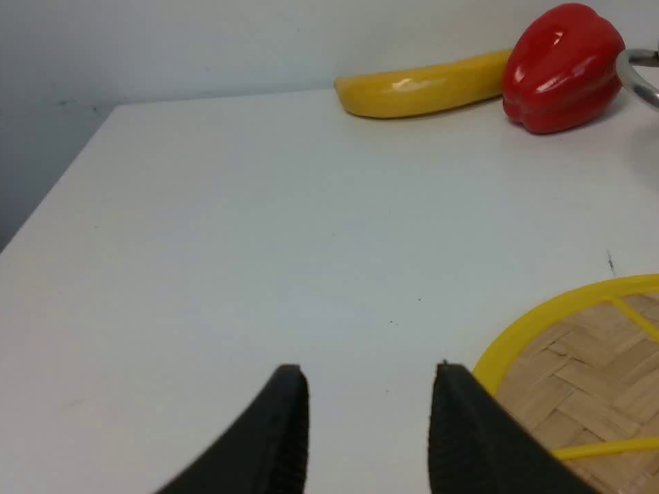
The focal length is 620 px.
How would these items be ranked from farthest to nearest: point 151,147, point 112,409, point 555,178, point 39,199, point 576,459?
point 39,199 > point 151,147 > point 555,178 > point 112,409 > point 576,459

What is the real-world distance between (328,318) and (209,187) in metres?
0.17

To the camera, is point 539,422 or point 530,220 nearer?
point 539,422

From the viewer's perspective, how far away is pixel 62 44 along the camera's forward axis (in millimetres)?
547

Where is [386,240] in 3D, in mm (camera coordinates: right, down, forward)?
(35, -4, 376)

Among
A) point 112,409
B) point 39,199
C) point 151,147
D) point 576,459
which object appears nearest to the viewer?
point 576,459

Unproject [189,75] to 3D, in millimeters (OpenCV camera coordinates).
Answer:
(-124, -152, 557)

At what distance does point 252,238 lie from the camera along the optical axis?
1.298ft

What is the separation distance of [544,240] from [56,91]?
45.5 cm

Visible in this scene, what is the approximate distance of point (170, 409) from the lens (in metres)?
0.30

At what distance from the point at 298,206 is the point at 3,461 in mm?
219

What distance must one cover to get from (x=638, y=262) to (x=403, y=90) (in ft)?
0.72

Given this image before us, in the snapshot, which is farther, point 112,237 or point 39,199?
point 39,199

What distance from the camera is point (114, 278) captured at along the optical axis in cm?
38.3

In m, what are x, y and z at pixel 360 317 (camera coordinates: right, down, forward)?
(0.017, 0.037, 0.328)

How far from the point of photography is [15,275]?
398 mm

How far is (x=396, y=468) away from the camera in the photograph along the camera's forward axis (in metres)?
0.26

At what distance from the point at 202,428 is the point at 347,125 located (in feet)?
0.94

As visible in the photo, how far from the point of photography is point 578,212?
0.37m

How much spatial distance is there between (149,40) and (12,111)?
0.16 m

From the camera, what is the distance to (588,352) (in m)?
0.28

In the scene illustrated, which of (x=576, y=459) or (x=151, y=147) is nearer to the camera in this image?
(x=576, y=459)

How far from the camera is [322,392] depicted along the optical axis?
0.29 meters
